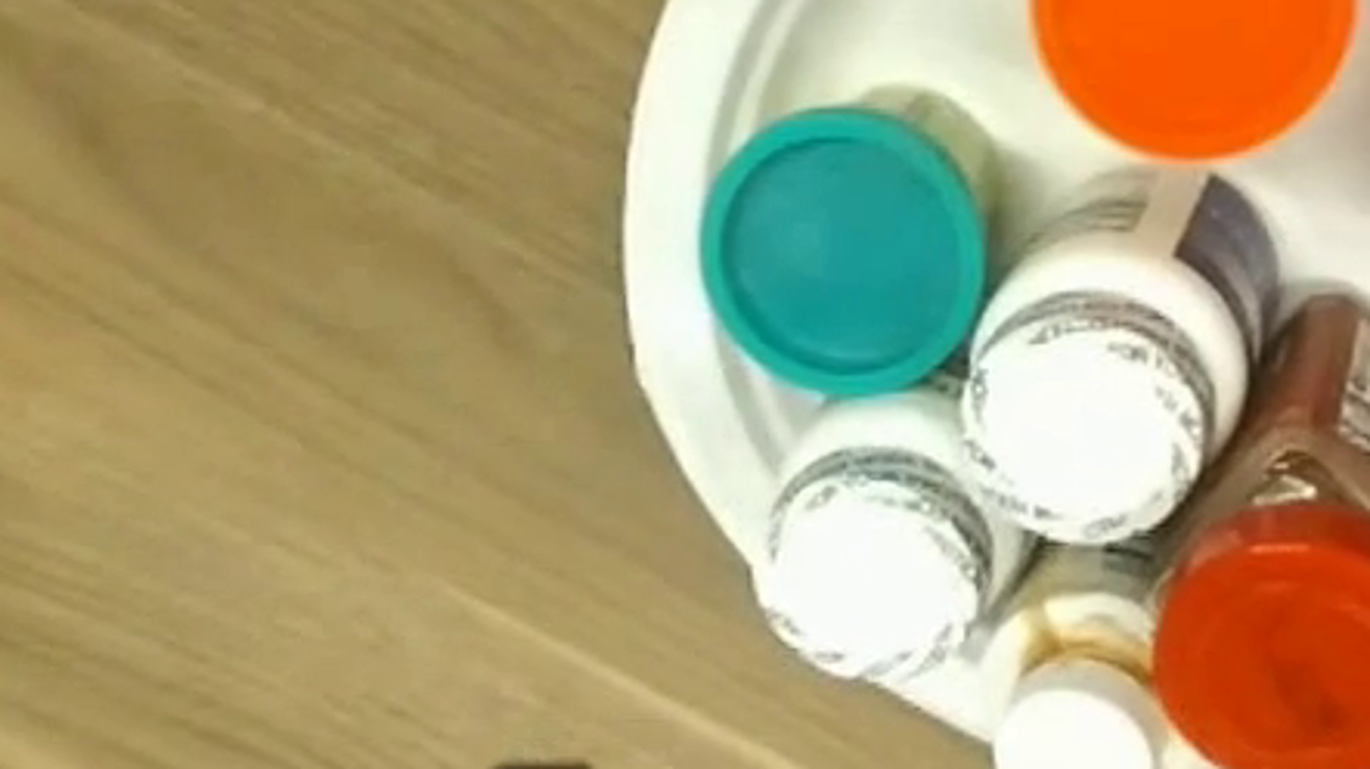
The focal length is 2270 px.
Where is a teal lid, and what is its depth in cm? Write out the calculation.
Location: (847, 249)
Endpoints: (702, 251), (987, 251)
Apparent size = 987 - 702 = 285 px
Real size ≈ 5.2 cm
Distance from the camera = focal length × real size / apparent size = 2270 × 5.2 / 285 = 41.4 cm
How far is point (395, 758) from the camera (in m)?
0.545
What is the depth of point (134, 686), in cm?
55.9
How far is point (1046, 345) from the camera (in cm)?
35.8
